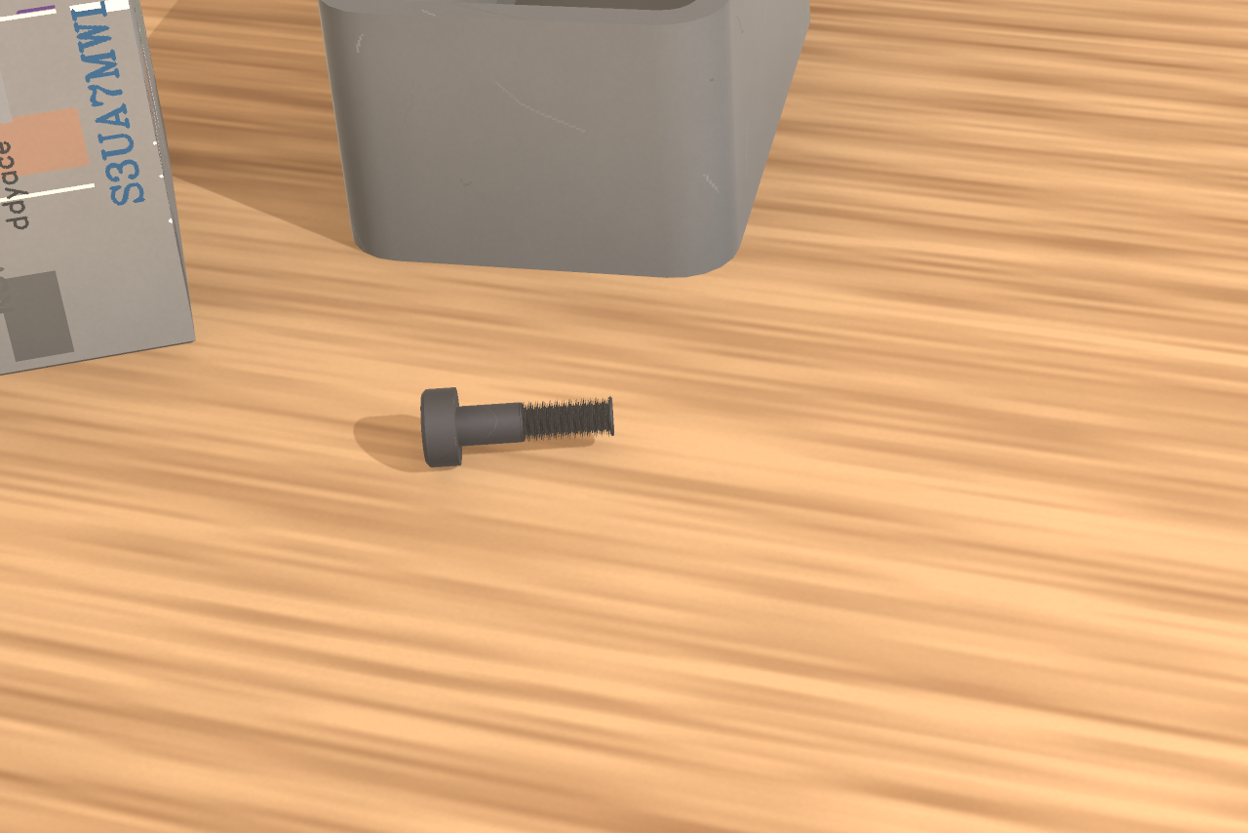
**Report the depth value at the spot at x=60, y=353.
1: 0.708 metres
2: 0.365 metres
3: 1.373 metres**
2

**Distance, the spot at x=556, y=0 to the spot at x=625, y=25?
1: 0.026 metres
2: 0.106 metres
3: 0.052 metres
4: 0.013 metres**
2

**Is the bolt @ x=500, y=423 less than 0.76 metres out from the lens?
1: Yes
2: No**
1

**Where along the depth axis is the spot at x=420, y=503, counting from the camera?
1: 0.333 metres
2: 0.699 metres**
1

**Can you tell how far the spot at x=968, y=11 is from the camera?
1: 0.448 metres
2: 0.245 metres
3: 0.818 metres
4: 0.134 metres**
1

